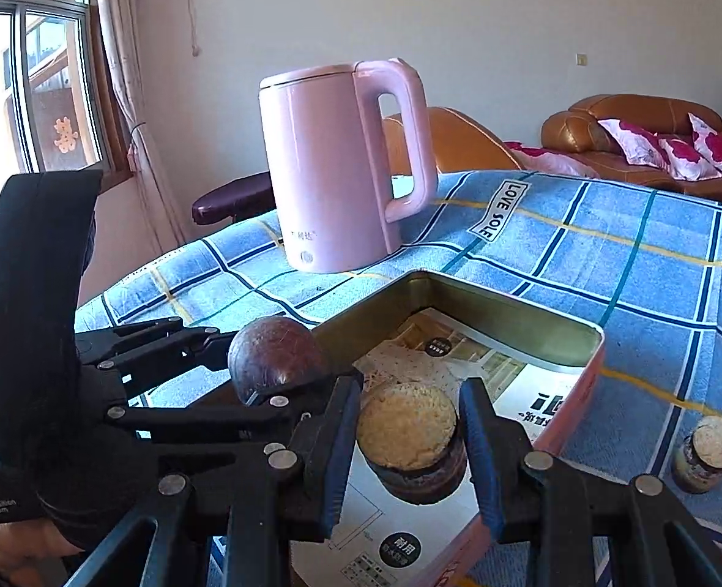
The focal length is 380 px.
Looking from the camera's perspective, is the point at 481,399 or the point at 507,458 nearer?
the point at 507,458

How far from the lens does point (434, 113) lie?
1212mm

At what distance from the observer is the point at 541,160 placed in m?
1.246

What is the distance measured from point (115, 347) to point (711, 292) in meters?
0.406

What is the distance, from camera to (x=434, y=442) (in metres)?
0.100

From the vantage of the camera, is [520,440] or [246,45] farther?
[246,45]

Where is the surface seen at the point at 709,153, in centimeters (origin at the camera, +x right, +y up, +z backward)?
(239.1, 100.1, -162.6)

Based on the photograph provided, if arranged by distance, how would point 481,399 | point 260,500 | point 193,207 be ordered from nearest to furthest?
point 260,500 < point 481,399 < point 193,207

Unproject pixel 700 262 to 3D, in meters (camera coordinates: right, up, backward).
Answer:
(0.294, 0.027, -0.228)

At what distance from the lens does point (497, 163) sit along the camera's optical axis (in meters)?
1.021

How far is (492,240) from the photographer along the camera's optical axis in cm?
36.6

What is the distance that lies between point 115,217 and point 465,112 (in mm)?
2105

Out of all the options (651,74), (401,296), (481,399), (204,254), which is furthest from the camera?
(651,74)

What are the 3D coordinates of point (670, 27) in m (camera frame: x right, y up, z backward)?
(2.439, 2.224, -1.672)

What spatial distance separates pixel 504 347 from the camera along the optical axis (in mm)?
243

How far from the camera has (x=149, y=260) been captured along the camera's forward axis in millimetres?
1884

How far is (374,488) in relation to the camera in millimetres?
174

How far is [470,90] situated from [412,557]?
7.986ft

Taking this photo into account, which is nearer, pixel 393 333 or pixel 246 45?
pixel 393 333

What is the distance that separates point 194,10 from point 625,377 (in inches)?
101.78

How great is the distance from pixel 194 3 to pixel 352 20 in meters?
1.007

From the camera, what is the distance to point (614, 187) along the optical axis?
32.3 centimetres

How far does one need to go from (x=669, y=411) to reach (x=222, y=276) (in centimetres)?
44.2
